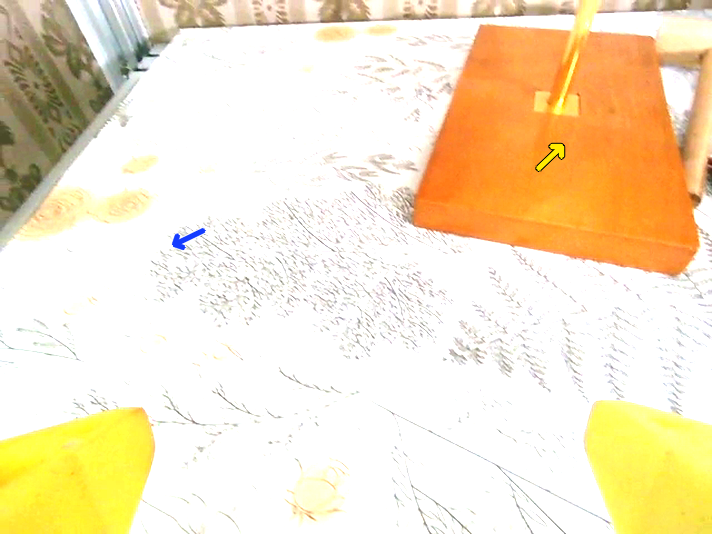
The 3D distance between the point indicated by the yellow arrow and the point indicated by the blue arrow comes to 20.6 cm.
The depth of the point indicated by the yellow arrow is 22.5 cm.
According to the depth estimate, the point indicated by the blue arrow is 21.9 cm from the camera.
